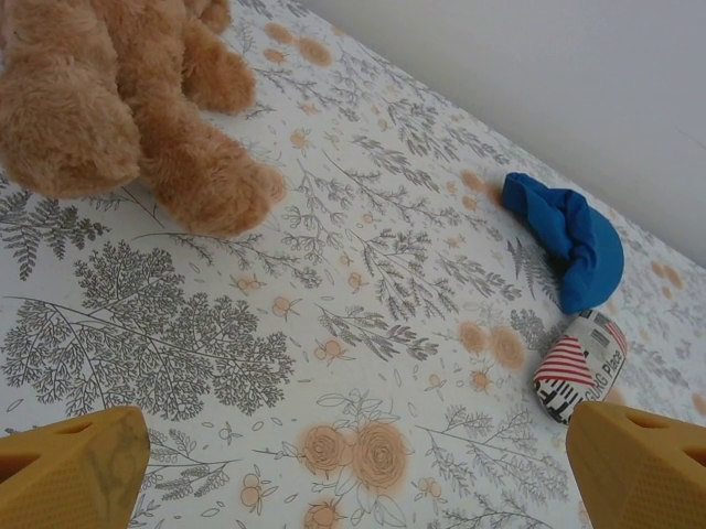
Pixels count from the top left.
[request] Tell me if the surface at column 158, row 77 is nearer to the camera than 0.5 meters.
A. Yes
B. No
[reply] A
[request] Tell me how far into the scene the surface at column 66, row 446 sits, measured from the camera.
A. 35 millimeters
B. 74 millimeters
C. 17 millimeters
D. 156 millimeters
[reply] B
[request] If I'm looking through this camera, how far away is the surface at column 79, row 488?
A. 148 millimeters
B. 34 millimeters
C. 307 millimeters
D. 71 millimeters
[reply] D
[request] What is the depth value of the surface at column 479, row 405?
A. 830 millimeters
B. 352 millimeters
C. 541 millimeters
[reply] B
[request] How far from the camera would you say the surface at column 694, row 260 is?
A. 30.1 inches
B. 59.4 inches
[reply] A
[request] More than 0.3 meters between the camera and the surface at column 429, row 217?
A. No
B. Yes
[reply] B
